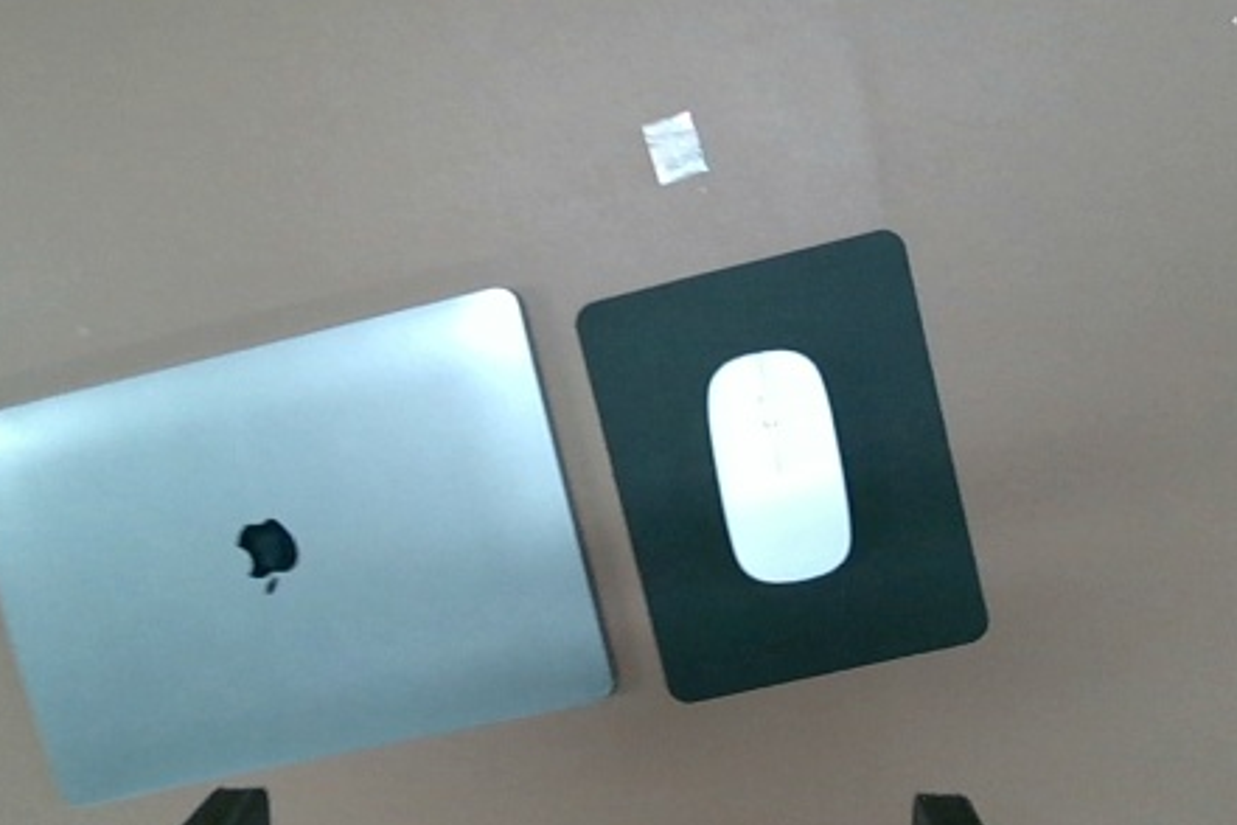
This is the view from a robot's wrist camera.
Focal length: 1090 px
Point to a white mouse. x=778, y=470
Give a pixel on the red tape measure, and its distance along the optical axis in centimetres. This photo doesn't show any red tape measure.
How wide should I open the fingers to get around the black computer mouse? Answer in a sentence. I don't see a black computer mouse.
